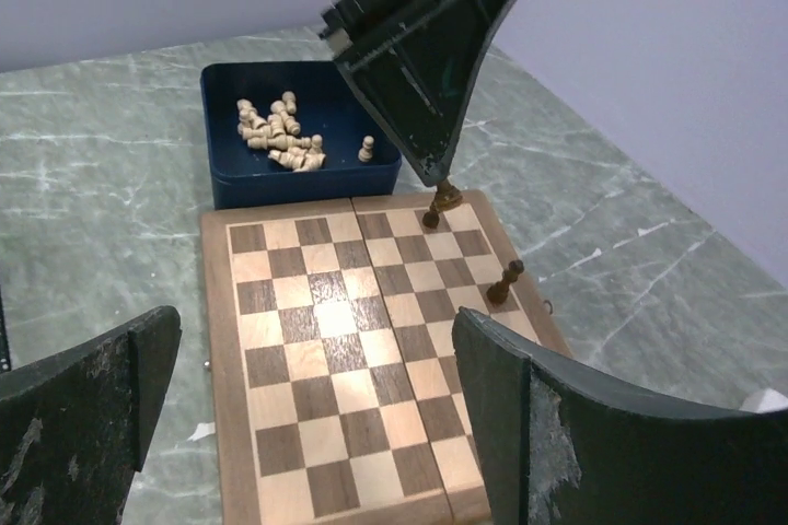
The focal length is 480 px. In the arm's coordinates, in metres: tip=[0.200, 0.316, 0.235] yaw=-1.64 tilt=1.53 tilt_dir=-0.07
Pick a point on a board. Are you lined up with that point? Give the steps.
Board: at (221, 317)
Spot straight below the gripper: (287, 479)
Gap right in the image ≈ -0.059 m
Gap up in the image ≈ 0.116 m
Image right, in the arm's axes = (cos(yaw), sin(yaw)) = (cos(-1.64), sin(-1.64)) = (-0.069, -0.998)
Image up, in the arm's axes = (-sin(yaw), cos(yaw)) = (0.998, -0.069)
Move = gap right × image right + gap up × image up = -0.059 × (-0.069, -0.998) + 0.116 × (0.998, -0.069) = (0.120, 0.051) m
Goal = tip + move = (0.200, 0.316) + (0.120, 0.051) = (0.320, 0.367) m
Distance to move = √(0.120² + 0.051²) = 0.130 m
Lined up (within 0.02 m)? 0.130 ≥ 0.02, so no
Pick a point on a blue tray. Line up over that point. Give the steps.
Blue tray: at (222, 181)
Spot straight below the gripper: (287, 479)
Gap right in the image ≈ -0.074 m
Gap up in the image ≈ 0.236 m
Image right, in the arm's axes = (cos(yaw), sin(yaw)) = (cos(-1.64), sin(-1.64)) = (-0.069, -0.998)
Image up, in the arm's axes = (-sin(yaw), cos(yaw)) = (0.998, -0.069)
Move = gap right × image right + gap up × image up = -0.074 × (-0.069, -0.998) + 0.236 × (0.998, -0.069) = (0.241, 0.058) m
Goal = tip + move = (0.200, 0.316) + (0.241, 0.058) = (0.441, 0.374) m
Distance to move = √(0.241² + 0.058²) = 0.248 m
Lined up before moving (within 0.02 m)? 0.248 ≥ 0.02, so no
